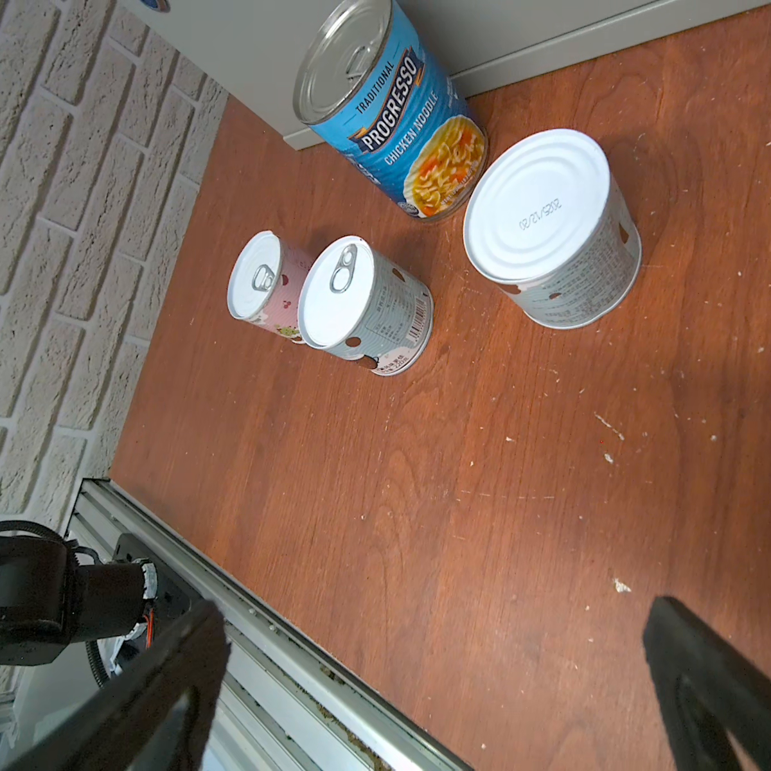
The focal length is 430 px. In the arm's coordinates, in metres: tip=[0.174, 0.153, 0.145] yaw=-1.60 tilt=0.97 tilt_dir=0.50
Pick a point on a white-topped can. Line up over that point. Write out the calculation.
White-topped can: at (551, 236)
Going straight down, the gripper lands at: (609, 572)
Error right in the image ≈ 0.008 m, ignoring height (the point only appears left of the landing spot because of the viewpoint)
Error up in the image ≈ 0.139 m
Image right, in the arm's axes = (cos(yaw), sin(yaw)) = (cos(-1.60), sin(-1.60)) = (-0.029, -1.000)
Image up, in the arm's axes = (-sin(yaw), cos(yaw)) = (1.000, -0.029)
Move = error right × image right + error up × image up = 0.008 × (-0.029, -1.000) + 0.139 × (1.000, -0.029) = (0.139, -0.012) m
Goal = tip + move = (0.174, 0.153) + (0.139, -0.012) = (0.313, 0.141) m
Length of the move = √(0.139² + (-0.012)²) = 0.140 m
Lined up before the move (within 0.02 m)? 0.140 ≥ 0.02, so no
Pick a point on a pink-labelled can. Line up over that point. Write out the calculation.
Pink-labelled can: at (273, 266)
Going straight down, the gripper lands at: (609, 572)
Error right in the image ≈ -0.220 m
Error up in the image ≈ 0.210 m
Image right, in the arm's axes = (cos(yaw), sin(yaw)) = (cos(-1.60), sin(-1.60)) = (-0.029, -1.000)
Image up, in the arm's axes = (-sin(yaw), cos(yaw)) = (1.000, -0.029)
Move = error right × image right + error up × image up = -0.220 × (-0.029, -1.000) + 0.210 × (1.000, -0.029) = (0.216, 0.214) m
Goal = tip + move = (0.174, 0.153) + (0.216, 0.214) = (0.390, 0.367) m
Length of the move = √(0.216² + 0.214²) = 0.304 m
Lined up before the move (within 0.02 m)? 0.304 ≥ 0.02, so no
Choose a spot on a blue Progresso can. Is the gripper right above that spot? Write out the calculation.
Blue Progresso can: at (376, 97)
Going straight down, the gripper lands at: (609, 572)
Error right in the image ≈ -0.072 m
Error up in the image ≈ 0.238 m
Image right, in the arm's axes = (cos(yaw), sin(yaw)) = (cos(-1.60), sin(-1.60)) = (-0.029, -1.000)
Image up, in the arm's axes = (-sin(yaw), cos(yaw)) = (1.000, -0.029)
Move = error right × image right + error up × image up = -0.072 × (-0.029, -1.000) + 0.238 × (1.000, -0.029) = (0.240, 0.065) m
Goal = tip + move = (0.174, 0.153) + (0.240, 0.065) = (0.414, 0.218) m
Length of the move = √(0.240² + 0.065²) = 0.249 m
Lined up (within 0.02 m)? 0.249 ≥ 0.02, so no
